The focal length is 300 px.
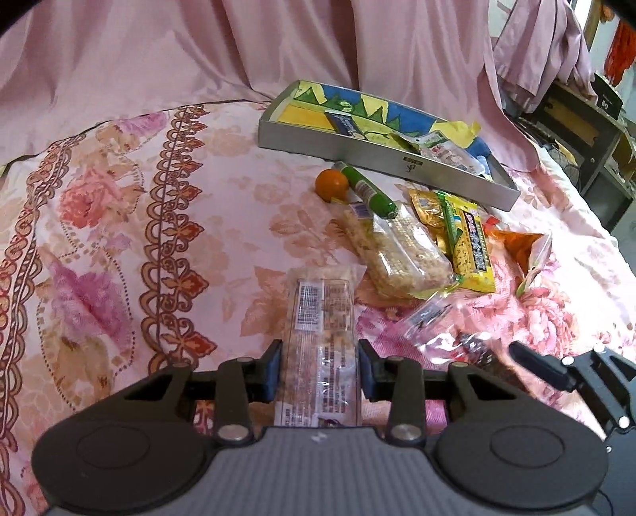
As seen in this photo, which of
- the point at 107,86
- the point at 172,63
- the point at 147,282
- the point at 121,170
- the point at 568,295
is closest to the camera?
the point at 147,282

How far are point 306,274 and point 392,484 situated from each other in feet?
0.409

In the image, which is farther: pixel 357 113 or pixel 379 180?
pixel 357 113

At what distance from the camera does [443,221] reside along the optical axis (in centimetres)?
29.4

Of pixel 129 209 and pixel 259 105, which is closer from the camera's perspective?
pixel 129 209

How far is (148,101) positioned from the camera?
343 millimetres

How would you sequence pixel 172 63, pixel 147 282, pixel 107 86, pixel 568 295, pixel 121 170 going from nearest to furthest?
pixel 147 282 → pixel 121 170 → pixel 568 295 → pixel 107 86 → pixel 172 63

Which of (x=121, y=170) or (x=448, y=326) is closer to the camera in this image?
(x=448, y=326)

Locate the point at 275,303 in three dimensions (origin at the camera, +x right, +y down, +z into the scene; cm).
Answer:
(-3.0, 1.9, 20.1)

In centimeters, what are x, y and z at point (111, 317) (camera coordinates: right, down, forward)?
(-13.4, 2.7, 15.4)

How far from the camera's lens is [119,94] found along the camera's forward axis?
331mm

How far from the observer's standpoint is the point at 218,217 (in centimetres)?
23.6

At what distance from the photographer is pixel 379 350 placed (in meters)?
0.194

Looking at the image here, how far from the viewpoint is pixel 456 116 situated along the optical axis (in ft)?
1.657

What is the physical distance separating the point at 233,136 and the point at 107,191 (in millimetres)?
171

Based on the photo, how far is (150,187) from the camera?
23.9cm

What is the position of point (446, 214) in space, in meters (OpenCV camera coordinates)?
(0.130, -0.062, 0.277)

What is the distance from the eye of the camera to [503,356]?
0.553 feet

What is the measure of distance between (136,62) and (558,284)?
0.735 meters

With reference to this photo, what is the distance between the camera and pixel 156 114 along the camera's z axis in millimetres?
318

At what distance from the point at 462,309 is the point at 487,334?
32mm

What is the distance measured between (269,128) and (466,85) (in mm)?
479

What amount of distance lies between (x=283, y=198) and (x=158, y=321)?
16.1 cm
